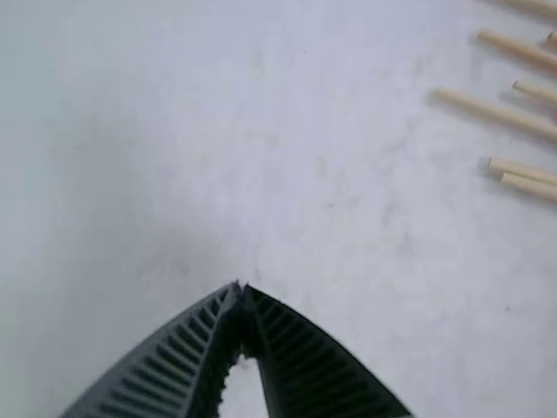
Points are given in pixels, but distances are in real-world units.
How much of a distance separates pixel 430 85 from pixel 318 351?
11.9cm

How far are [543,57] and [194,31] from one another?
0.443ft

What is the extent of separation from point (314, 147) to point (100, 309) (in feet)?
0.34

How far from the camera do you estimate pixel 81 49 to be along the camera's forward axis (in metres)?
0.20

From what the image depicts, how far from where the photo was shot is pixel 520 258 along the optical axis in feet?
0.53

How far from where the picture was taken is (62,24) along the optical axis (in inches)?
7.81

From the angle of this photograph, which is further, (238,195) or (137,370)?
(238,195)

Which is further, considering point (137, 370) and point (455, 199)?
point (455, 199)

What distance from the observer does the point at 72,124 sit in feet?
0.62

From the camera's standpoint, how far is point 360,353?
6.37 inches

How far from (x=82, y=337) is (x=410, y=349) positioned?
0.396ft

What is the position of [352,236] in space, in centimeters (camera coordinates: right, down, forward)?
(2.7, 1.0, 16.9)

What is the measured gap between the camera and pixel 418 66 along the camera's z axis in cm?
17.8

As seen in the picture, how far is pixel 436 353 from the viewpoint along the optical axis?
159mm

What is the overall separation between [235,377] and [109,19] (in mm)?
158

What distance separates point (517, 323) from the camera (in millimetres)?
159

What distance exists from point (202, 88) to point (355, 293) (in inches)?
3.97

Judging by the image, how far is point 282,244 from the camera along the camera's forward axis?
0.17 meters

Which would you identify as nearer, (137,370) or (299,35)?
(137,370)

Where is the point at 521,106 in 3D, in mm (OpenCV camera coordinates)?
(89, -37, 172)

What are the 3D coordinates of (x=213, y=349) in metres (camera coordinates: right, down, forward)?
(-0.015, 0.032, 0.104)
